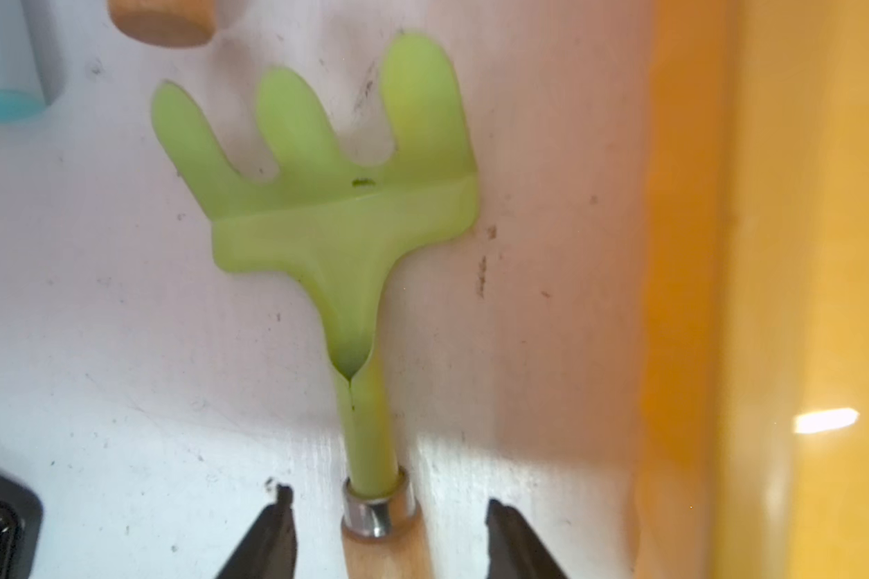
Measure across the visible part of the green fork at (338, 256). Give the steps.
Real size ~ 10.2 cm
Edge pixels: (299, 77), (390, 492)
Size in the image = sqrt((390 - 299)**2 + (492 - 77)**2) = 425 px
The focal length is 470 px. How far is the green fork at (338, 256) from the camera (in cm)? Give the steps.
Depth = focal length * real size / size in the image = 470 * 10.2 / 425 = 11.3 cm
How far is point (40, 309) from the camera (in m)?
0.14
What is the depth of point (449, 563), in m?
0.14
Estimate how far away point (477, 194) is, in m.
0.11
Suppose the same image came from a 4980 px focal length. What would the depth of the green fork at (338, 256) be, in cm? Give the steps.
Depth = focal length * real size / size in the image = 4980 * 10.2 / 425 = 119.5 cm
